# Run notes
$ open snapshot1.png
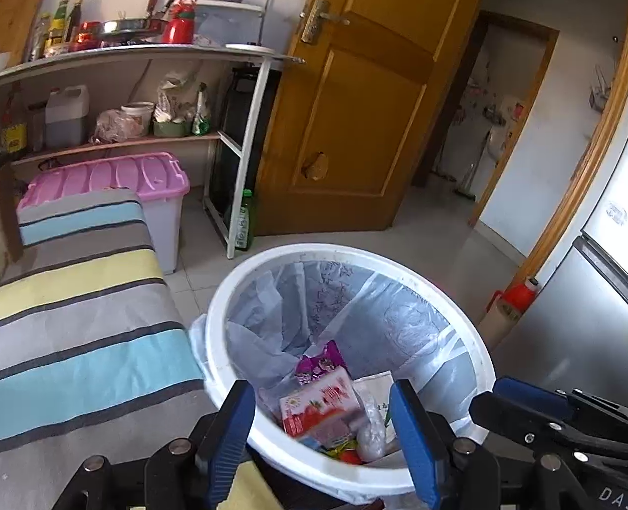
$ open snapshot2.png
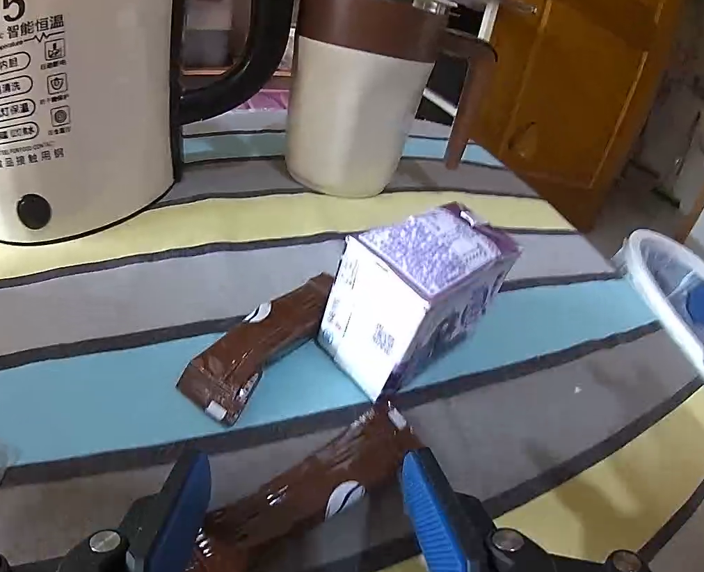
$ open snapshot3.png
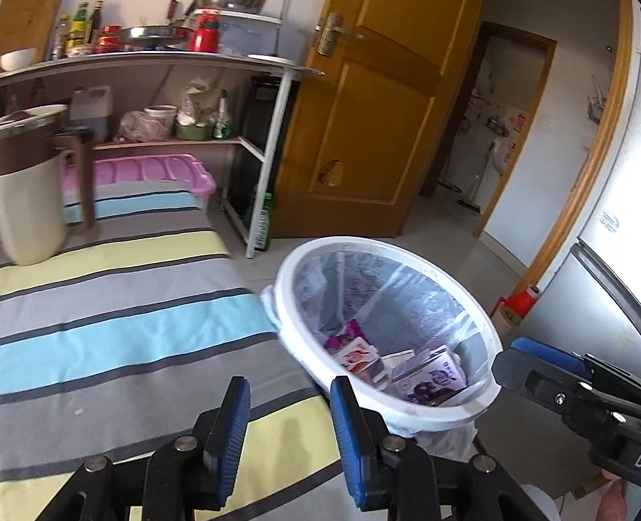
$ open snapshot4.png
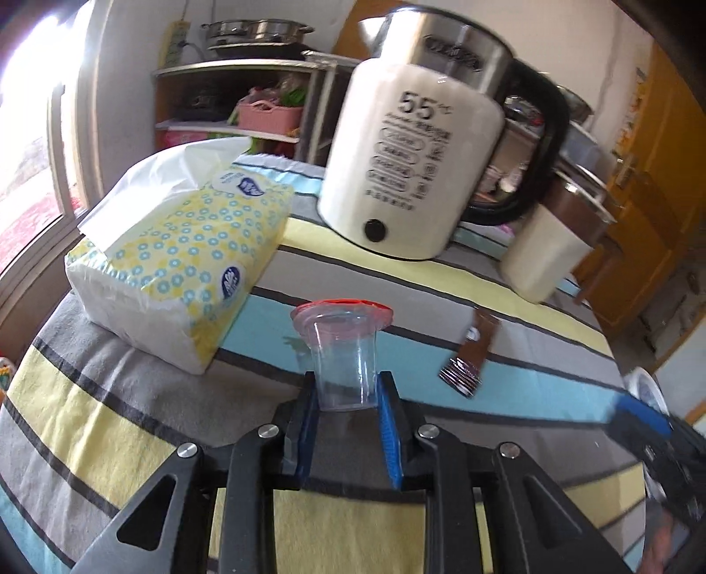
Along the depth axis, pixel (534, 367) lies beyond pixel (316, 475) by 8 centimetres.
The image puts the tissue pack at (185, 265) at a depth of 10 centimetres.
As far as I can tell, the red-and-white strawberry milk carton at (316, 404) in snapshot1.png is 25 centimetres from the camera.
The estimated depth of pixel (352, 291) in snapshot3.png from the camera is 40 centimetres.
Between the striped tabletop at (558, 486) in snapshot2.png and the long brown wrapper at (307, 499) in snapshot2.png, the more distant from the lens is the striped tabletop.
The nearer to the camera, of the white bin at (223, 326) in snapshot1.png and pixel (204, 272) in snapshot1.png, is the white bin at (223, 326) in snapshot1.png.
